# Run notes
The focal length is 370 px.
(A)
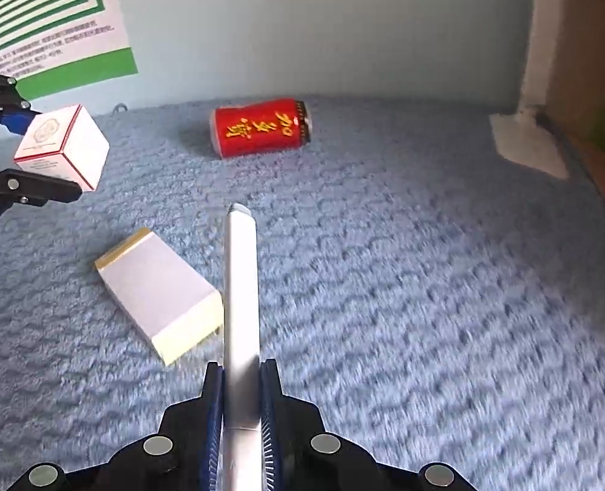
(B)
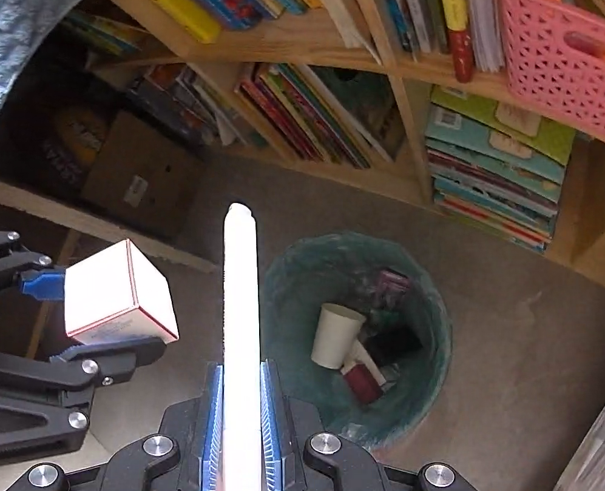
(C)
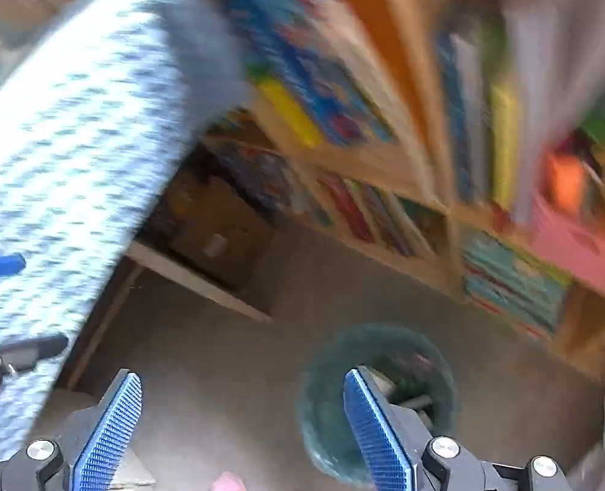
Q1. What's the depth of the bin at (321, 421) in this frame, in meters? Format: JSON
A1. {"answer_m": 0.559}

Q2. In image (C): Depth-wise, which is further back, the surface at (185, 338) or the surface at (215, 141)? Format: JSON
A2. {"answer": "surface at (185, 338)"}

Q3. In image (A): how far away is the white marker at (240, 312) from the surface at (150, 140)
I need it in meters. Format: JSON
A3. {"answer_m": 0.446}

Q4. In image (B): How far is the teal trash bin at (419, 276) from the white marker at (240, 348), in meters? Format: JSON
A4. {"answer_m": 0.294}

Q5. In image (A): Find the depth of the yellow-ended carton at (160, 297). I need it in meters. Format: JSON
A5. {"answer_m": 0.254}

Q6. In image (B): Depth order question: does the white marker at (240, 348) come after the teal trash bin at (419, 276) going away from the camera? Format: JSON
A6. {"answer": false}

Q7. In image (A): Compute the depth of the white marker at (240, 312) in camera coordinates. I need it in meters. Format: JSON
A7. {"answer_m": 0.132}

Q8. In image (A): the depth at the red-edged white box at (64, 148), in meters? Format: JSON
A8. {"answer_m": 0.172}

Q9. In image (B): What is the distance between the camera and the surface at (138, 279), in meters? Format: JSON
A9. {"answer_m": 0.157}

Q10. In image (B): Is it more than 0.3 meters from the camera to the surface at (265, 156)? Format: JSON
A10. {"answer": true}

